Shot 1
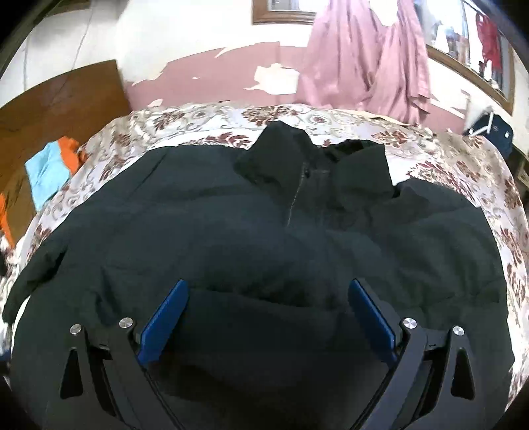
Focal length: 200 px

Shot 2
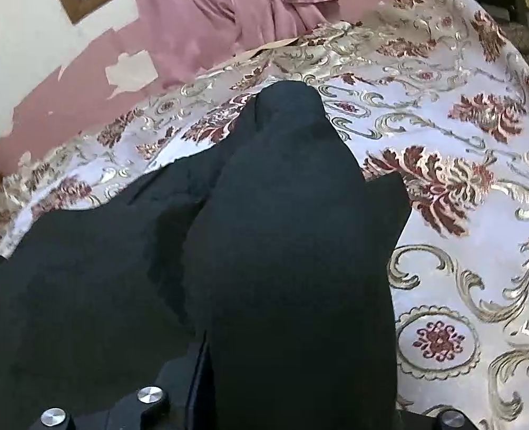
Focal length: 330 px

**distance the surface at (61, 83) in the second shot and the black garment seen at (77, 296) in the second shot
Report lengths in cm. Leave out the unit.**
137.0

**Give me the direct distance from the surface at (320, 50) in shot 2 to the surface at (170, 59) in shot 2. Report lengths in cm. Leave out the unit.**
58.8

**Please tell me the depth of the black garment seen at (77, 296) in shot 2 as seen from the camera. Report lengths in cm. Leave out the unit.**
15.6

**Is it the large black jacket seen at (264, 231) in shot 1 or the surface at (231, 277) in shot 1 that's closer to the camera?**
surface at (231, 277) in shot 1

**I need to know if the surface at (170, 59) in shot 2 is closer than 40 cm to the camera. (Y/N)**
N

